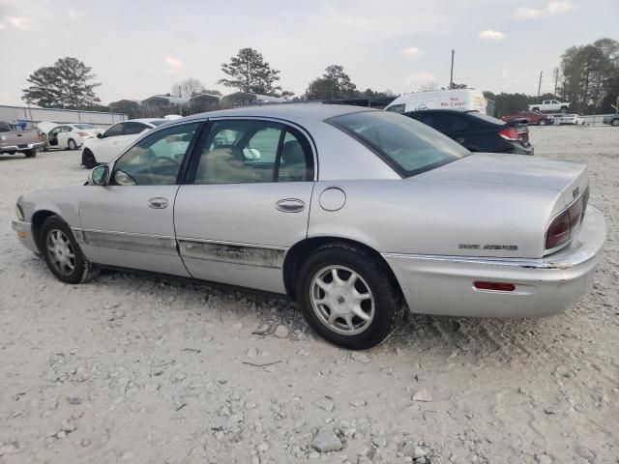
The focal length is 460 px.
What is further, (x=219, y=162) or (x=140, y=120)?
(x=140, y=120)

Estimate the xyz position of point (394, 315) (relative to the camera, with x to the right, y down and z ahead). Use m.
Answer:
(0.49, 0.48, 2.68)

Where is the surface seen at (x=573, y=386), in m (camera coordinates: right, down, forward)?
(1.37, 0.80, 2.41)

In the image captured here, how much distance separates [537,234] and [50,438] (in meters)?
2.56

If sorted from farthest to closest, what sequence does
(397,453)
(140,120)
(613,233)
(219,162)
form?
1. (140,120)
2. (613,233)
3. (219,162)
4. (397,453)

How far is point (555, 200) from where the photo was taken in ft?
7.50

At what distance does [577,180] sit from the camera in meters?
2.63

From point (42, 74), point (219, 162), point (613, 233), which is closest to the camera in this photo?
point (219, 162)

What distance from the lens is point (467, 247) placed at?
2.36 m

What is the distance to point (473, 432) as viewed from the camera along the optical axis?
7.00ft

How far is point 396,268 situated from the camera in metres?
2.56

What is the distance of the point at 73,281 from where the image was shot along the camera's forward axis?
13.9ft

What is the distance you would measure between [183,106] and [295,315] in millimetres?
49056

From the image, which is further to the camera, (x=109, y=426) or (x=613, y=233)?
(x=613, y=233)

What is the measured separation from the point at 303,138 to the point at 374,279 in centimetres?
101

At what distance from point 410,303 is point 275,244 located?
2.97 feet

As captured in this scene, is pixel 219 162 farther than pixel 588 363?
Yes

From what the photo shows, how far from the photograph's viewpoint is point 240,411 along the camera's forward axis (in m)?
2.39

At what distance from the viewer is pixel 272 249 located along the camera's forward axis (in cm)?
296

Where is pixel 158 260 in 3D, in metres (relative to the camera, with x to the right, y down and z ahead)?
(-1.17, 0.22, 3.58)

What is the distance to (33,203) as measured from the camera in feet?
14.1

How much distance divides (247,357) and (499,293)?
5.06 feet

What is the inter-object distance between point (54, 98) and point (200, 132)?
70096mm
